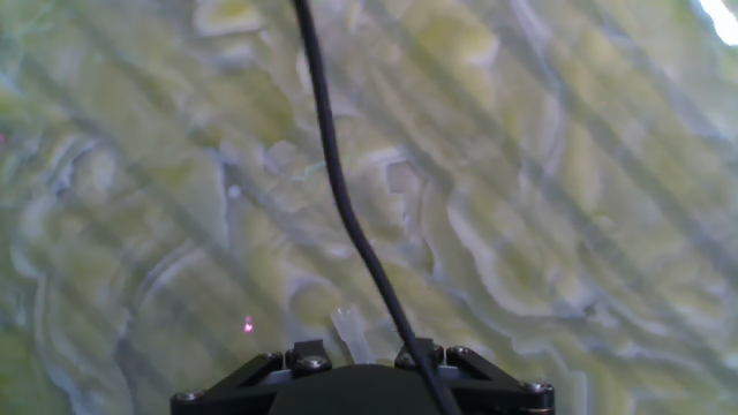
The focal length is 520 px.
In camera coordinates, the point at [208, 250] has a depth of 11.7 inches.
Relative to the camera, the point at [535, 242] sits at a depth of 11.3 inches.
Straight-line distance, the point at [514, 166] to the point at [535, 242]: 1.7 inches.
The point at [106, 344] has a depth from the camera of 12.0 inches.
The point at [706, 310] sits 11.2 inches from the camera.
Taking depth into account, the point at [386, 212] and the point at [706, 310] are 7.2 inches apart.
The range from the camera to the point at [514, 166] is 11.2 inches.
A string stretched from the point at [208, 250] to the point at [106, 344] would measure 3.3 inches.
